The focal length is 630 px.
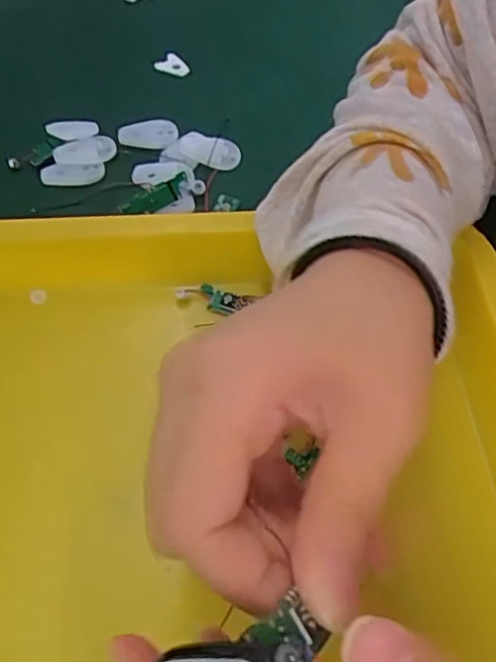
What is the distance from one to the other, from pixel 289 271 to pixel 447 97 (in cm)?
12.5

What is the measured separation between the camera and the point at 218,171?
1.219 feet

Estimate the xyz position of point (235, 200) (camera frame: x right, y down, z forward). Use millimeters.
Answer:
(-7, -75, 359)

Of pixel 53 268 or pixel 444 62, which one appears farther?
pixel 53 268

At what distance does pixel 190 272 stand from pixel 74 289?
0.058 metres

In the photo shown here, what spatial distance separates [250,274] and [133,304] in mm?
61

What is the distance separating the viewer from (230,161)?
0.375 meters

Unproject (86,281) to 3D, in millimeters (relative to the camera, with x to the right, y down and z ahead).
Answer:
(-80, -25, 314)

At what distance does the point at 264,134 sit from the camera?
0.713 metres

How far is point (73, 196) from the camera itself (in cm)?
35.7

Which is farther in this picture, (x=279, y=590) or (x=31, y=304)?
(x=31, y=304)

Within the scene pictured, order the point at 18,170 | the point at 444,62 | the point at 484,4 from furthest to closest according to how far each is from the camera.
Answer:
1. the point at 18,170
2. the point at 444,62
3. the point at 484,4

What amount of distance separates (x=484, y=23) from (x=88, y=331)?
0.225 meters

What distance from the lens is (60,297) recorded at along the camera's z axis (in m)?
0.315

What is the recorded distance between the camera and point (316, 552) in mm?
149

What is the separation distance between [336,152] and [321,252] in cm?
7.5

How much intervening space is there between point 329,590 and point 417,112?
0.195 metres

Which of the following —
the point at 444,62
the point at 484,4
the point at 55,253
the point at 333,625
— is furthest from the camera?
the point at 55,253

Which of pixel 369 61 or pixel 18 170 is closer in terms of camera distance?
pixel 369 61

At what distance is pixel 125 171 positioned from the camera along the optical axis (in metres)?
0.367

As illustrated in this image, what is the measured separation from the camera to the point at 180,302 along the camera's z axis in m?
0.316

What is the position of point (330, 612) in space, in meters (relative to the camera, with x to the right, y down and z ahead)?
(0.018, 0.062, 0.143)

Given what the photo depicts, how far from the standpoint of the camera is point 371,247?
189 millimetres
